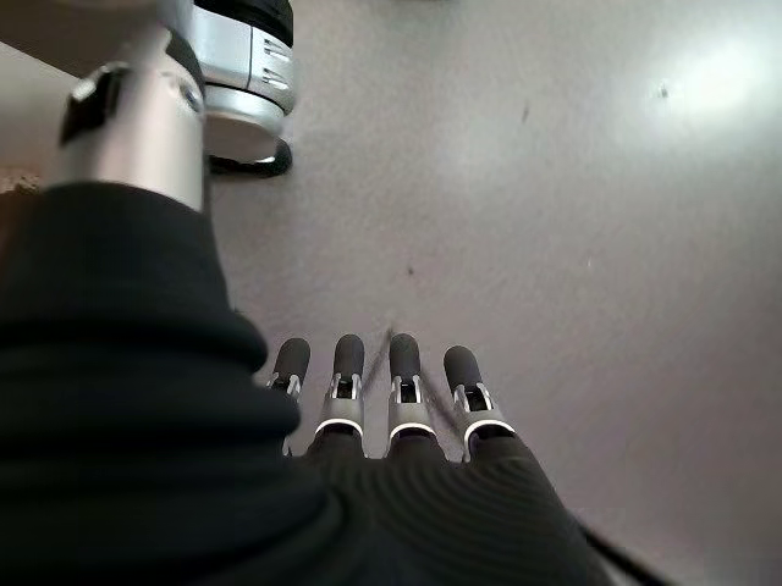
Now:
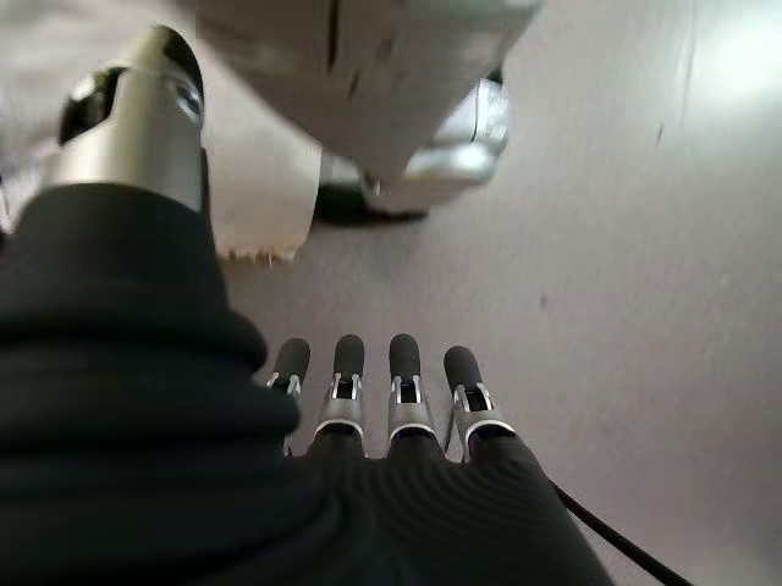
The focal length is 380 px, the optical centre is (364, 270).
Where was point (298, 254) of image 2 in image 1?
hidden
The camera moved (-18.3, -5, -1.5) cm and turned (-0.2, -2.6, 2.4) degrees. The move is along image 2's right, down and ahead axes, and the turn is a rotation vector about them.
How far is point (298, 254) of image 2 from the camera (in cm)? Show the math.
Match in image 1: hidden, so can't triangulate
Estimated depth: about 56.1 cm
